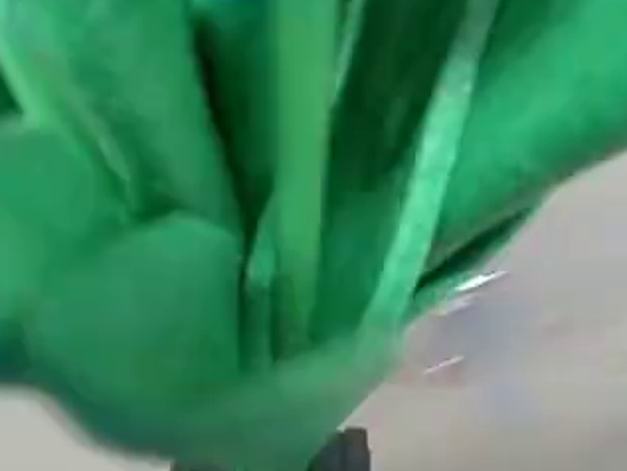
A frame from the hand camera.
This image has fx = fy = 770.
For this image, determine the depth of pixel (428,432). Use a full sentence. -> The range from the camera to pixel (428,432) is 53.2 centimetres.
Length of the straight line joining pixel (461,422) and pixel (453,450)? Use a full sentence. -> Measured point to point, pixel (461,422) and pixel (453,450) are 2.0 centimetres apart.
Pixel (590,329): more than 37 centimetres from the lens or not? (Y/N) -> Y
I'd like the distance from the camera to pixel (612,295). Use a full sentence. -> The z-distance from the camera to pixel (612,295) is 53.5 centimetres.
